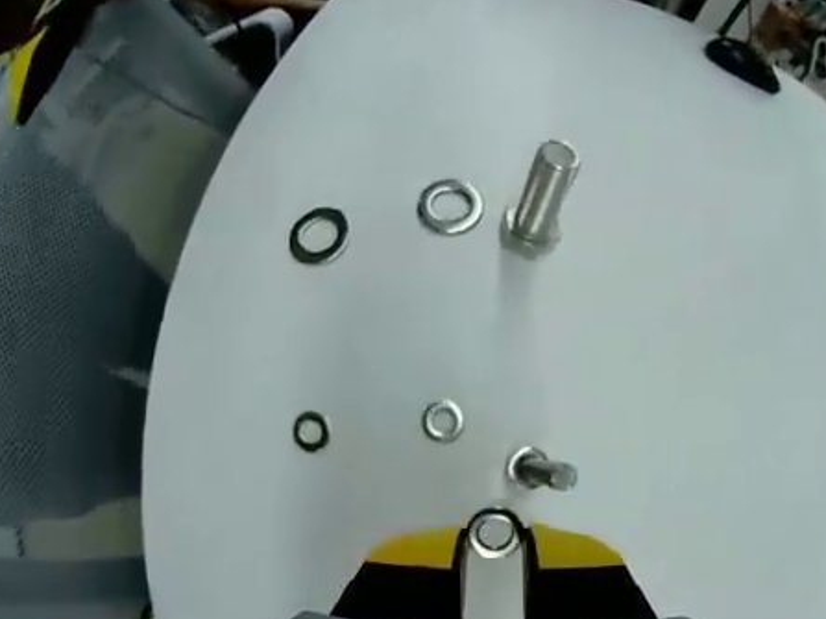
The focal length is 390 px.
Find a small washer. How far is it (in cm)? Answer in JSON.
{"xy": [449, 185], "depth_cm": 20.3}
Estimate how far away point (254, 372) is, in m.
0.174
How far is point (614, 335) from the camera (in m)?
0.192
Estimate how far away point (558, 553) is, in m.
0.086
